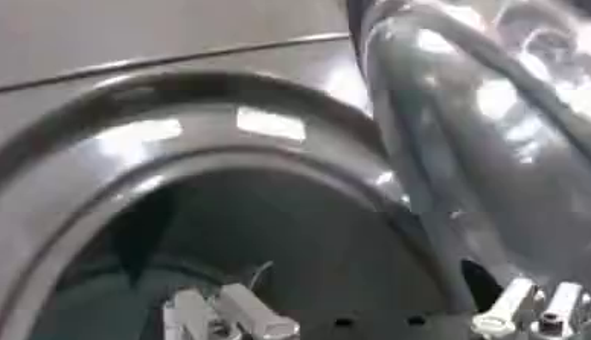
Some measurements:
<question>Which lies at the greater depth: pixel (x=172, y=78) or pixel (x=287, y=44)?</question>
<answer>pixel (x=287, y=44)</answer>
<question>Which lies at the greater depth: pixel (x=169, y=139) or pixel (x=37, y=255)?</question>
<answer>pixel (x=169, y=139)</answer>
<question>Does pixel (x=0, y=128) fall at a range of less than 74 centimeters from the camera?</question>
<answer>Yes.</answer>
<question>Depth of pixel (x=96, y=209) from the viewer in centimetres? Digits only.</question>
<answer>39.2</answer>
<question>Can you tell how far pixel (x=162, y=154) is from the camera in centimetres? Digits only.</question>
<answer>44.2</answer>
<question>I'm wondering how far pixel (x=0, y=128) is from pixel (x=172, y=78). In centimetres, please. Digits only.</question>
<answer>14.8</answer>
